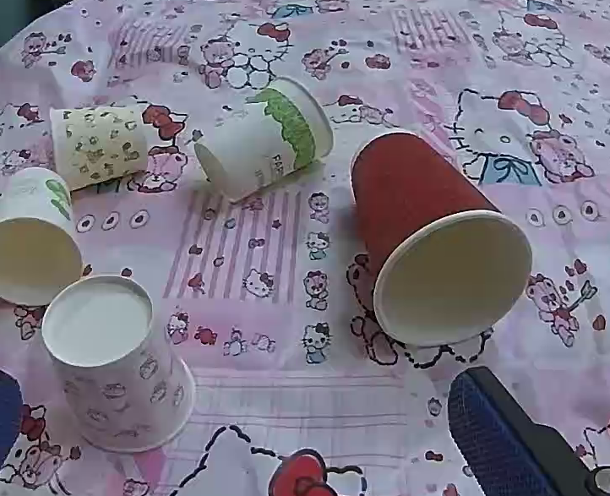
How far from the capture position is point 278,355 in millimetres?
284

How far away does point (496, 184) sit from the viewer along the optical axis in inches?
14.65

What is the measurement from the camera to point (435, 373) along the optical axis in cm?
27.1

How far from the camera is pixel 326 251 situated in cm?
33.4

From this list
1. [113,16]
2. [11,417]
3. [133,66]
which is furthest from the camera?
[113,16]

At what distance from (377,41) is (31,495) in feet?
1.730

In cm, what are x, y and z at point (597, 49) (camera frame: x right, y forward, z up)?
(34.7, 50.3, 22.0)

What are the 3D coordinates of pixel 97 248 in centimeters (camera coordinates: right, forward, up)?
(-14.5, 34.6, -0.1)

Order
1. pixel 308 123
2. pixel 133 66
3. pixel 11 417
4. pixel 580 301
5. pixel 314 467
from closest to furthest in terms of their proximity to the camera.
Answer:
pixel 11 417, pixel 314 467, pixel 580 301, pixel 308 123, pixel 133 66

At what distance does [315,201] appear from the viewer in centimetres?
36.6

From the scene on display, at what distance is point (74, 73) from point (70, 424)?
410mm

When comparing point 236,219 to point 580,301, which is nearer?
point 580,301

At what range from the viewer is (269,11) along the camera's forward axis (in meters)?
0.614

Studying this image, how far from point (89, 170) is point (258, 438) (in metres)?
0.235

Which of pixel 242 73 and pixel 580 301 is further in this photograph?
pixel 242 73

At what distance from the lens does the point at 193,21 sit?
604 mm

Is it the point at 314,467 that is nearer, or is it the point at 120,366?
the point at 120,366

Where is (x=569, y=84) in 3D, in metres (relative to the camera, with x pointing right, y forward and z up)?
(0.267, 0.451, 0.155)

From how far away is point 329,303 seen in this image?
30.5 centimetres

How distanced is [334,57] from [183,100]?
16.7cm

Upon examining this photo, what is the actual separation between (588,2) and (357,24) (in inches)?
14.91

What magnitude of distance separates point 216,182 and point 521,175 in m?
0.232

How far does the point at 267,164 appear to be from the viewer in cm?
35.5
